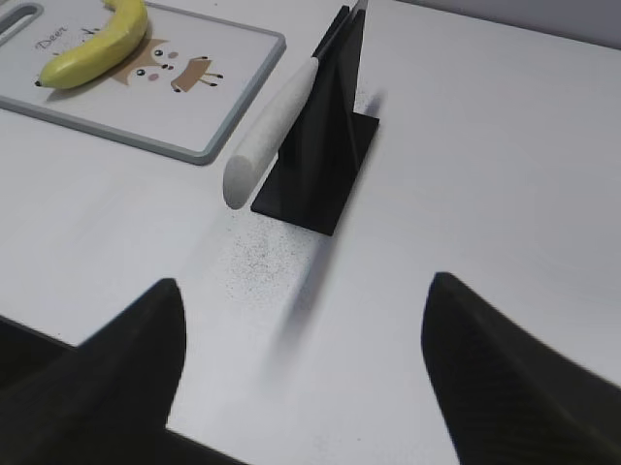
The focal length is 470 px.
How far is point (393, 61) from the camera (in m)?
0.564
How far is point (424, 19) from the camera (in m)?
0.614
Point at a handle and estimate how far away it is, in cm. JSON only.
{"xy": [257, 149], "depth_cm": 27.1}
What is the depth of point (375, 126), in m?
0.493
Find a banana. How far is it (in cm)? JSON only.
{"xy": [89, 60], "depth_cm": 50.4}
